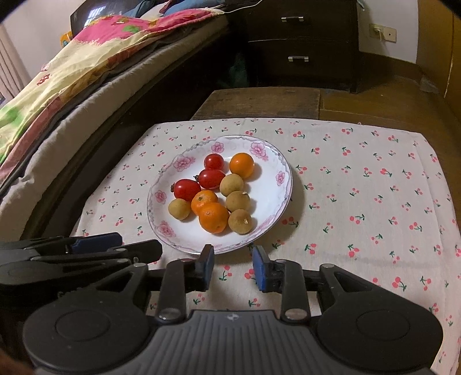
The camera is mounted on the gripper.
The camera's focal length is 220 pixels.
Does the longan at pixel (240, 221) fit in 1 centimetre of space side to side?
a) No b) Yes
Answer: a
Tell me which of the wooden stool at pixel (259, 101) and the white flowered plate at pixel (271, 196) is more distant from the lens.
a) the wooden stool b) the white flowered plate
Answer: a
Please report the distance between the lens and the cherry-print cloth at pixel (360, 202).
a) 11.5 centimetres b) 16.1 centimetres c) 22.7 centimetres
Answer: c
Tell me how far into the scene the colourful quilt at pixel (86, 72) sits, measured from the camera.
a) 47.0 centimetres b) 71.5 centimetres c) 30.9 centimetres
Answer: c
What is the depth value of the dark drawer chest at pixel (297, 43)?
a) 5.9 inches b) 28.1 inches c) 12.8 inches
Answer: b
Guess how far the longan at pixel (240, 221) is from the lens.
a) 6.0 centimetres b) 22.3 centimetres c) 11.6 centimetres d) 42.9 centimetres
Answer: b
